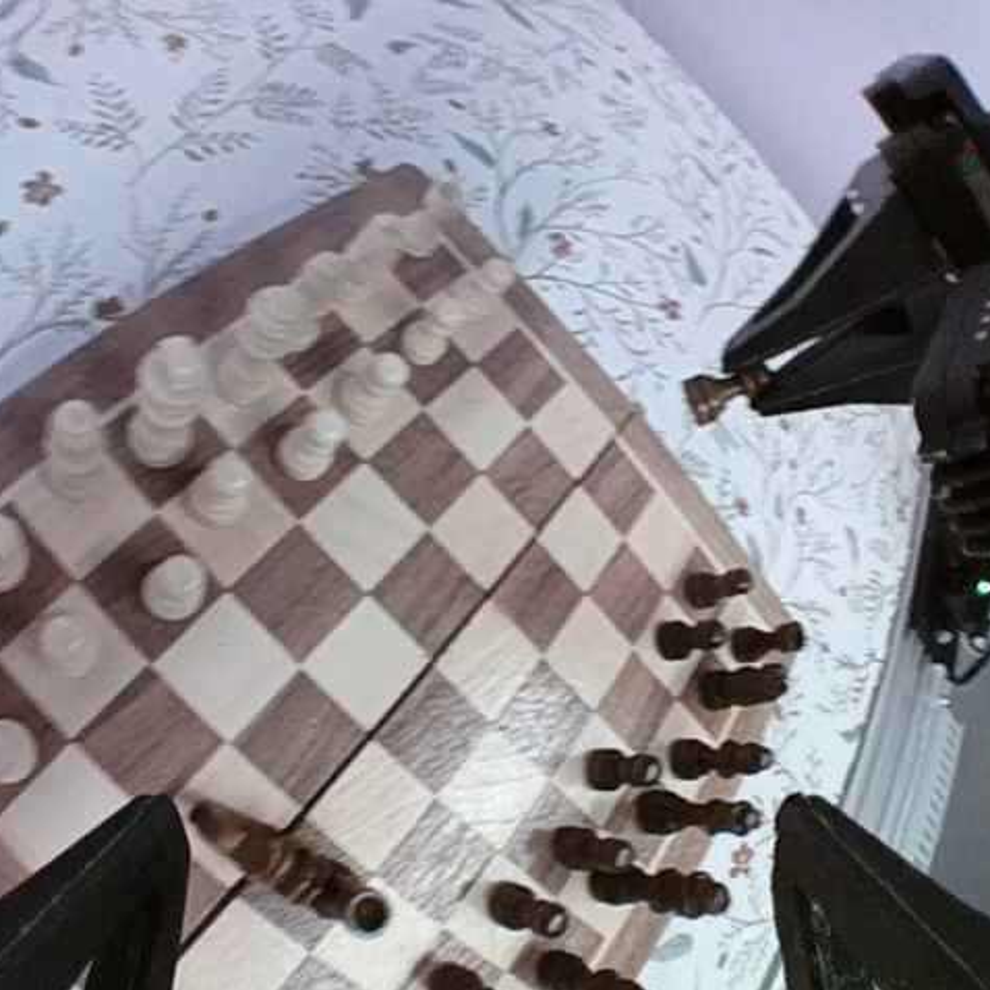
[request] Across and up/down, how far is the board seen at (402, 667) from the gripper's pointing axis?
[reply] The gripper should go 2.3 centimeters to the left and 5.2 centimeters down.
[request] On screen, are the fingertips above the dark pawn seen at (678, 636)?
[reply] No.
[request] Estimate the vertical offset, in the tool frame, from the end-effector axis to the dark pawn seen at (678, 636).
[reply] It's 7.6 centimeters down in the gripper's frame.
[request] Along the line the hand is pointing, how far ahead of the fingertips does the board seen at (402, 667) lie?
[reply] Approx. 10.2 centimeters.
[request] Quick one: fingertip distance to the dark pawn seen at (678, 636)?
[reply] About 18.2 centimeters.
